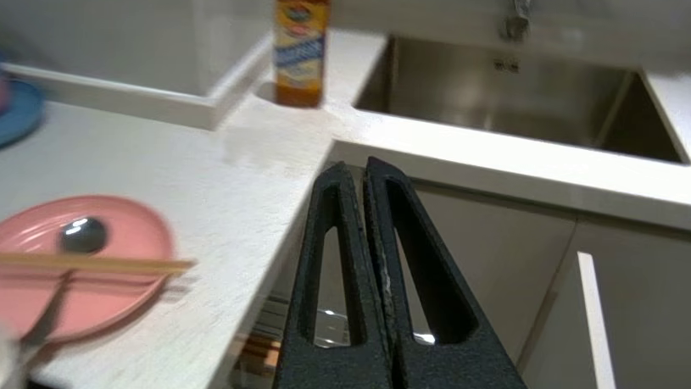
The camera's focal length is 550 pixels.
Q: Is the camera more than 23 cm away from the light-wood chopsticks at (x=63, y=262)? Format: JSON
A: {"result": true}
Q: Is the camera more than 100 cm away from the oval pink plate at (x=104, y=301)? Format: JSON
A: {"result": false}
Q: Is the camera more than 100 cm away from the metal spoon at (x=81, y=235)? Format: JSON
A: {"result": false}
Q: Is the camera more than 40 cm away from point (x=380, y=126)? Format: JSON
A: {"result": true}
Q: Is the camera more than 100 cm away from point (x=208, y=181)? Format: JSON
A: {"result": false}
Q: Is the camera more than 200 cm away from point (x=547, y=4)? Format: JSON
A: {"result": false}
